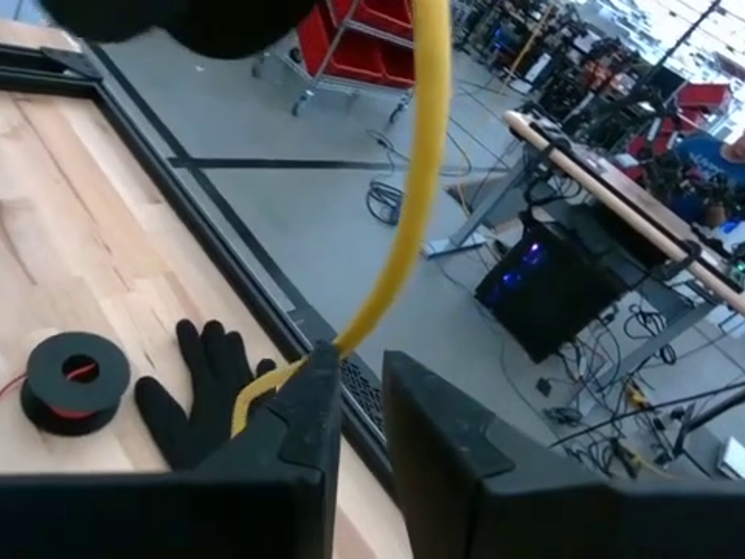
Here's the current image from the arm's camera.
Horizontally in the camera view, the space between the glove near x=191, y=435 and the black spool near x=70, y=406 lies on which side of the black spool near x=70, y=406, right or left? right
Picture this frame reflected across its vertical center line. On which side of the glove near x=191, y=435, right or left, does the black spool near x=70, y=406 land? right
